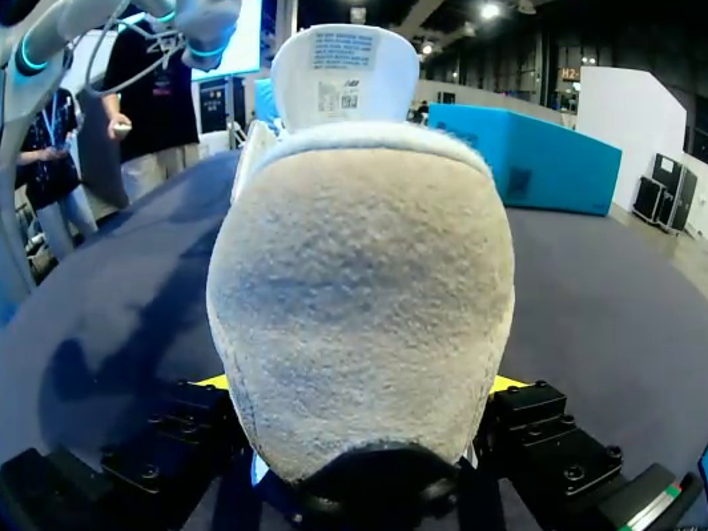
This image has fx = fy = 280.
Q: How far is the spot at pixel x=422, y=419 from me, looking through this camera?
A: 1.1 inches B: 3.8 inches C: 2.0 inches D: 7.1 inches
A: C
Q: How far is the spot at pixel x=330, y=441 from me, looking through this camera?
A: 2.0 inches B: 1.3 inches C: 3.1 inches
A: A
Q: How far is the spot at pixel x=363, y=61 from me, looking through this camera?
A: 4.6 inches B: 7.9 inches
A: A
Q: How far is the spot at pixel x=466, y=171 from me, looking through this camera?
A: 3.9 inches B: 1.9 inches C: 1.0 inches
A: B
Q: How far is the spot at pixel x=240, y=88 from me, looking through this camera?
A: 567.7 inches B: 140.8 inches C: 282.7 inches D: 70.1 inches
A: B
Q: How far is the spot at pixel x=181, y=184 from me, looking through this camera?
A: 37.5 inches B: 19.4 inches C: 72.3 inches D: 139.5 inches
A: B
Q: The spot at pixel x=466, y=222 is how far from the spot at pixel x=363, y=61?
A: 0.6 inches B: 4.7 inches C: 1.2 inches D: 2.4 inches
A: B
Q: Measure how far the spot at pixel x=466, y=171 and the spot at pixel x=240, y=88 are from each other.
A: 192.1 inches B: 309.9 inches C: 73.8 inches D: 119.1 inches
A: A
